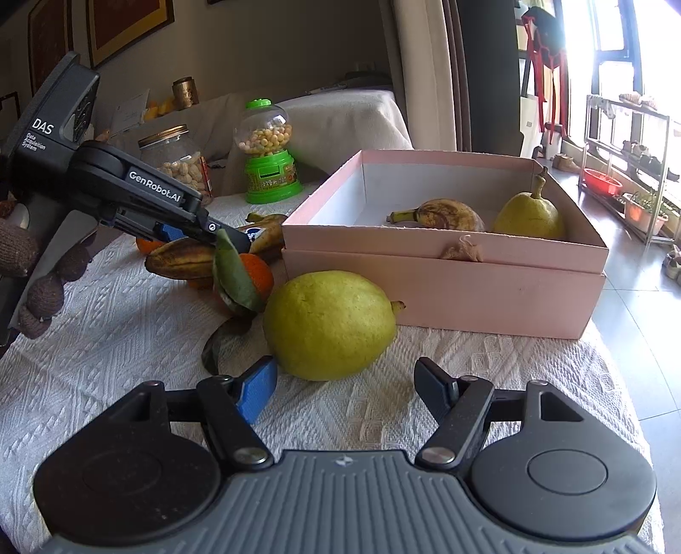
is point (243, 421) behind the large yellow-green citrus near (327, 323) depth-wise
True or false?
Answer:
False.
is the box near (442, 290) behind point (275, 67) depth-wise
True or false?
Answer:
False.
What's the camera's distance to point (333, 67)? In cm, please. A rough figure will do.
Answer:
Approx. 108 cm.
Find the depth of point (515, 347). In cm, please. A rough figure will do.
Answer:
Approx. 17 cm.
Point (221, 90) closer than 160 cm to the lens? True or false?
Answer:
True.
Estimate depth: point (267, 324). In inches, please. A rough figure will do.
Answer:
Approx. 6 in.
